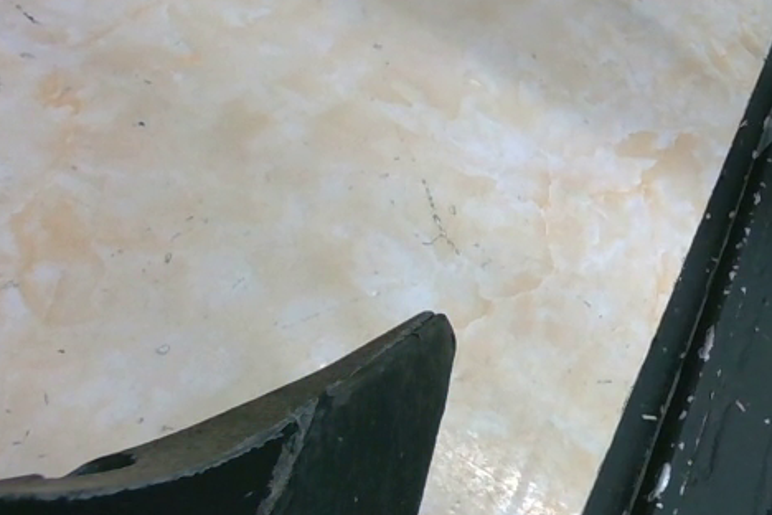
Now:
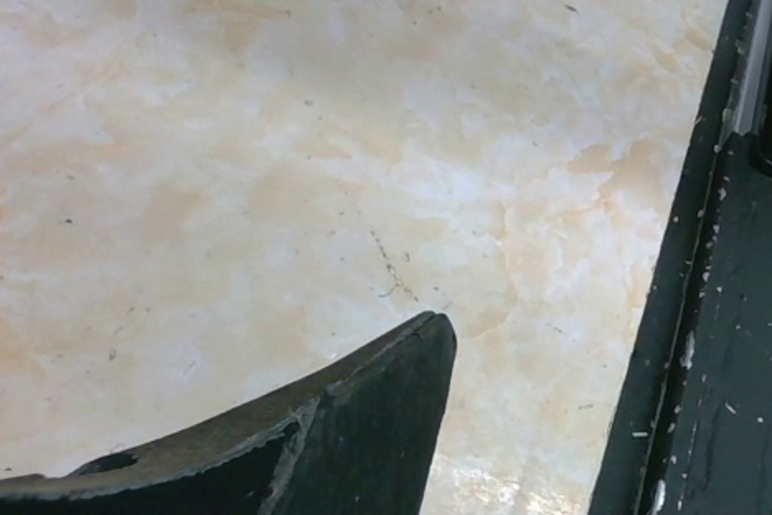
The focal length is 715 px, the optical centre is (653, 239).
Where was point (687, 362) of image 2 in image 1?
[704, 354]
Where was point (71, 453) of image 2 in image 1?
[121, 345]
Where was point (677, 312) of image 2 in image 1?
[698, 306]
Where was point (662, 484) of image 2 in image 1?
[667, 467]
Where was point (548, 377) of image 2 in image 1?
[572, 347]
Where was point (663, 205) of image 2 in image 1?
[700, 200]
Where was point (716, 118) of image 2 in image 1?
[758, 124]
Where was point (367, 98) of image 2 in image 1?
[433, 50]
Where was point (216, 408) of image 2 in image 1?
[259, 325]
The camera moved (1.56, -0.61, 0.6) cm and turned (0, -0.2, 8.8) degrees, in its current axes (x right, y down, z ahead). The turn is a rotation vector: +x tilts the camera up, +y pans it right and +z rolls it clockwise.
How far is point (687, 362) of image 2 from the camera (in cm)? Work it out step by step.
Match in image 1: (704, 354)
Lens distortion: small
With the camera's turn undone = (704, 354) rotated by (0, 0.2, -8.8) degrees = (723, 345)
Parallax in x = 723 - 687 = 36 px
Pixels from centre = 723 - 653 = 70 px
Depth = (focal length * move right - pixels from centre * move ahead) / parallax = (715 * 1.56 - 70 * 0.6) / 36 = (1115.4 - 42) / 36 = 1073.4 / 36 = 29.8 cm
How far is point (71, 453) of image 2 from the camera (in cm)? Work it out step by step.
Match in image 1: (121, 345)
Lens distortion: too large to triangulate
Estimated depth: about 18.7 cm
